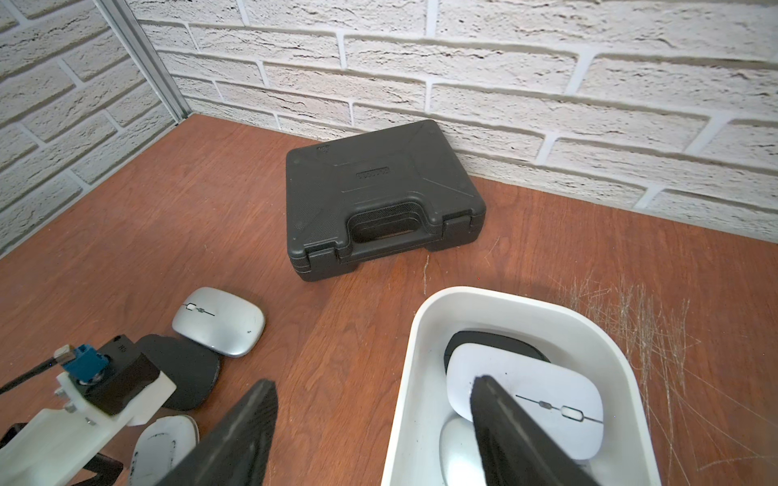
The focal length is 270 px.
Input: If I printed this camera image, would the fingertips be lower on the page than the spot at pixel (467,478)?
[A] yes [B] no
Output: B
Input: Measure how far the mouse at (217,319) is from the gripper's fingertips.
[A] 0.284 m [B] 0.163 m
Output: A
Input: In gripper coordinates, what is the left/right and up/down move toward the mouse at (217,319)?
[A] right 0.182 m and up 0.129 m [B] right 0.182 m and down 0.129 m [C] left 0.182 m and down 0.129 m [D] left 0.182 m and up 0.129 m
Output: C
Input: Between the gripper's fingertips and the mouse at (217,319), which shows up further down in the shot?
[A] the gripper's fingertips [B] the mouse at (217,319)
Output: A
